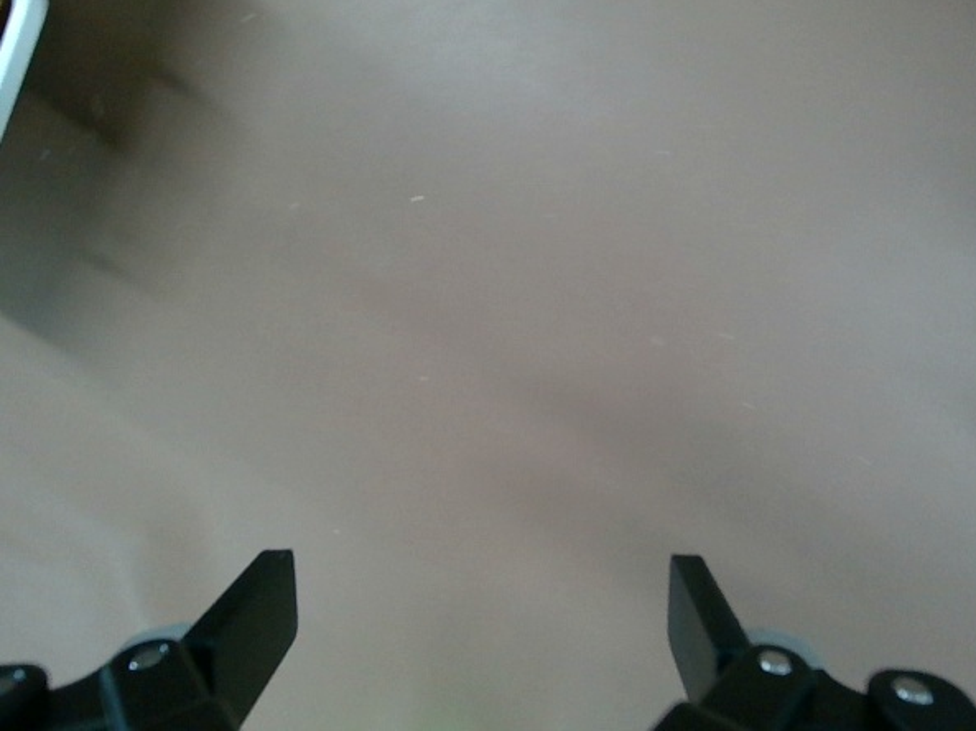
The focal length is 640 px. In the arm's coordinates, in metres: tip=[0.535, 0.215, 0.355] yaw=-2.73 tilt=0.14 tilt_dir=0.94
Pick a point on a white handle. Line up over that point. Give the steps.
White handle: at (35, 7)
Going straight down, the gripper lands at: (565, 331)
Error right in the image ≈ -0.305 m
Error up in the image ≈ 0.215 m
Image right, in the arm's axes = (cos(yaw), sin(yaw)) = (cos(-2.73), sin(-2.73)) = (-0.916, -0.400)
Image up, in the arm's axes = (-sin(yaw), cos(yaw)) = (0.400, -0.916)
Move = error right · image right + error up · image up = -0.305 · (-0.916, -0.400) + 0.215 · (0.400, -0.916) = (0.365, -0.075) m
Target = tip + move = (0.535, 0.215) + (0.365, -0.075) = (0.900, 0.140) m
Length of the move = √(0.365² + (-0.075)²) = 0.373 m
Lined up to begin with (within 0.02 m)? 0.373 ≥ 0.02, so no
